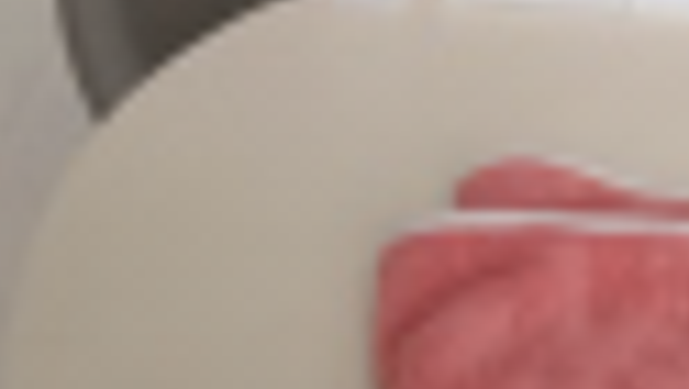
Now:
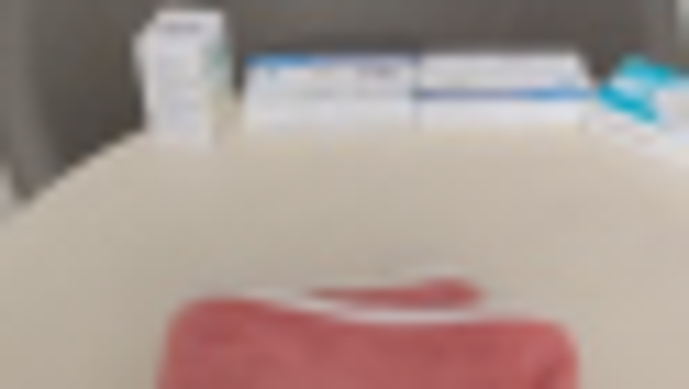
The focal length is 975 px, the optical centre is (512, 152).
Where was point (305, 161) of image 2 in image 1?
[514, 28]
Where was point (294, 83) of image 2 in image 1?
out of view
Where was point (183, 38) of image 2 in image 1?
out of view
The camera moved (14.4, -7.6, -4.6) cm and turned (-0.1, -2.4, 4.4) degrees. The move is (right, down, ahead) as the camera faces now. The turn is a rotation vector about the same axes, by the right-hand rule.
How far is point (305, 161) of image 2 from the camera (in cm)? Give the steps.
Same point in image 1: (514, 28)
Lens distortion: small
With the camera's turn undone = (514, 28) rotated by (0.1, 2.4, -4.4) degrees = (545, 25)
Parallax in x = 545 − 305 = 240 px
Pixels from centre = 545 − 512 = 33 px
Depth = (focal length × move right − pixels from centre × move ahead) ÷ parallax = (975 × 14.4 − 33 × (-4.6)) ÷ 240 = (14040 − (-151.8)) ÷ 240 = 14191.8 ÷ 240 = 59.1 cm
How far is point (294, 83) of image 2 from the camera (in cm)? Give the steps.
Same point in image 1: out of view, so can't triangulate
Depth ≈ 61.8 cm
